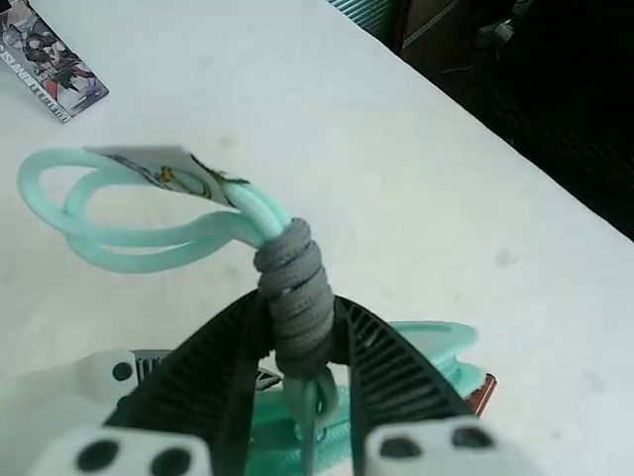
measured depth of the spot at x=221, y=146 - 0.37 m
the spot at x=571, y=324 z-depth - 0.35 m
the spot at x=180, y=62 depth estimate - 0.40 m
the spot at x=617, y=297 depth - 0.36 m
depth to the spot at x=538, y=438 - 0.31 m
